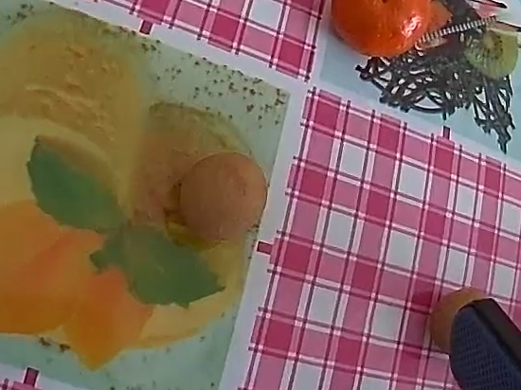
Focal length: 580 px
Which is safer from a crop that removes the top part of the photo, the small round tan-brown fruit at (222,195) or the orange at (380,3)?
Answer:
the small round tan-brown fruit
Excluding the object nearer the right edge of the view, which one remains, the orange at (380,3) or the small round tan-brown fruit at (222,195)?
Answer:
the small round tan-brown fruit
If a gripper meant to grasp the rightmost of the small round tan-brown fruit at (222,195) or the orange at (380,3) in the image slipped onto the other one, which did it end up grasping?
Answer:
the small round tan-brown fruit
